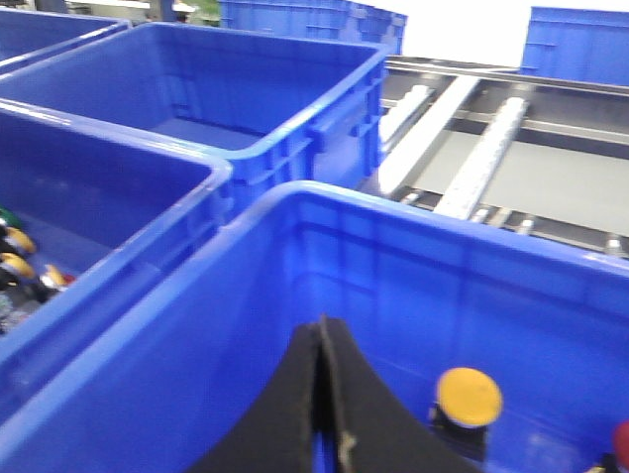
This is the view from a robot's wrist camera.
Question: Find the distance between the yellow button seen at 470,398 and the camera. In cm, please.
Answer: About 29.5 cm.

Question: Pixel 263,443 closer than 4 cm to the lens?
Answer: Nope.

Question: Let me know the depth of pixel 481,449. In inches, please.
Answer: About 12.2 in.

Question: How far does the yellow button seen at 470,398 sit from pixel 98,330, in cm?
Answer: About 22.7 cm.

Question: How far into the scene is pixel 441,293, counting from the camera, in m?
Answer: About 0.330 m.

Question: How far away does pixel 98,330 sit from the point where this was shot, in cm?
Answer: About 29.6 cm.

